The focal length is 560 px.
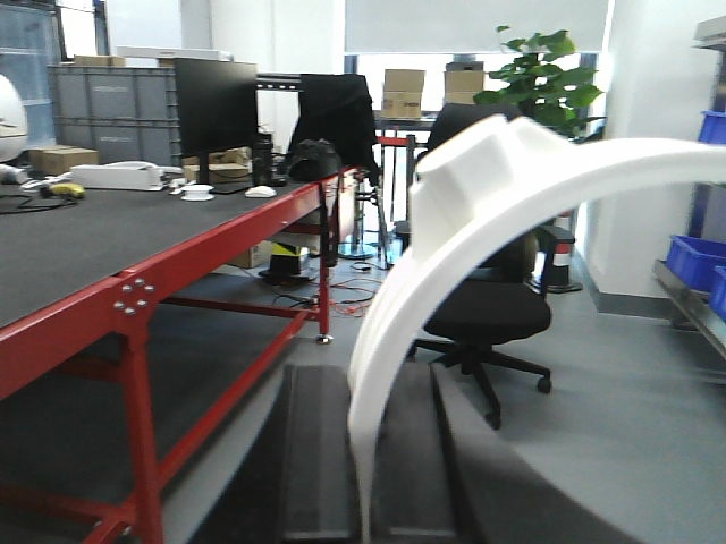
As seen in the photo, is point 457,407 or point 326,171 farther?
point 326,171

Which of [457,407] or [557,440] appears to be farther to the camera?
[557,440]

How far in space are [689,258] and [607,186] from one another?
2.596 meters

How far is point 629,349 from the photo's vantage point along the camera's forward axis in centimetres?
252.7

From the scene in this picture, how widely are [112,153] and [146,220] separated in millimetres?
1032

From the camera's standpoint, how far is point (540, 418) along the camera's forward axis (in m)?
2.012

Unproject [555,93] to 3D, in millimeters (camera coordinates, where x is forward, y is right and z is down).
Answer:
(3129, 1067, -886)

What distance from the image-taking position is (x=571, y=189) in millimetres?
80

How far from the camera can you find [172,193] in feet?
6.544

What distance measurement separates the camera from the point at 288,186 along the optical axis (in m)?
2.167

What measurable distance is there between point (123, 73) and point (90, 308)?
5.292 feet

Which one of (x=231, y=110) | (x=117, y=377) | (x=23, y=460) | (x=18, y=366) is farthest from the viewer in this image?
(x=231, y=110)

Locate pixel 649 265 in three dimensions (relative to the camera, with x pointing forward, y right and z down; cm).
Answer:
(275.8, 139.8, 6.2)

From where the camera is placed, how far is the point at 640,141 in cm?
9.3

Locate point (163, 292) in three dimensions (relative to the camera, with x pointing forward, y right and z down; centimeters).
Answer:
(129.4, -45.6, 9.2)

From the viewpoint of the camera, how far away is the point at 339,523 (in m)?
0.074

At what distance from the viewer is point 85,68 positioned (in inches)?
92.98

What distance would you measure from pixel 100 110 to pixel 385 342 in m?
2.659

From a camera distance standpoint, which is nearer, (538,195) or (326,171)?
(538,195)

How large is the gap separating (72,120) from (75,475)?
1506 mm

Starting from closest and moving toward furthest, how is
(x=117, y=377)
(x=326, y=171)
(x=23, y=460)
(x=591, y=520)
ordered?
(x=591, y=520) → (x=117, y=377) → (x=23, y=460) → (x=326, y=171)

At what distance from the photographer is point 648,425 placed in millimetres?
1979
